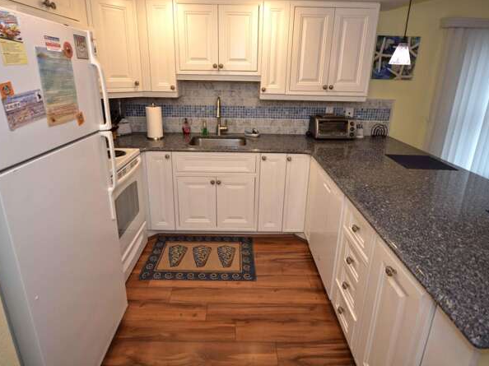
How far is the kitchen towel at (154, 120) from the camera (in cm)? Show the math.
Edges: (153, 104), (155, 140)
Physical span ≈ 34.2 cm
Span in pixels = √((155 − 153)² + (140 − 104)²) = 36 px
Focal length ≈ 260 px
Distance from the camera = focal length × physical span / span in pixels = 260 × 34.2 / 36 = 247.0 cm
